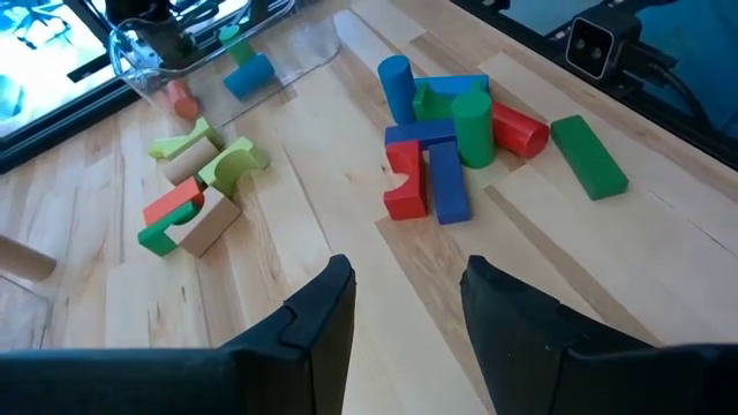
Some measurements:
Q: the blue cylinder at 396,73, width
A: 0.027 m
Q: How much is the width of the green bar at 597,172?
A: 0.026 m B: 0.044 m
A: A
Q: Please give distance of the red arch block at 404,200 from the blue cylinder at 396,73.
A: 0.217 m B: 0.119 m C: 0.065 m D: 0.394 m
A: B
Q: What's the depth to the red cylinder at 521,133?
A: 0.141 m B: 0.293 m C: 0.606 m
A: B
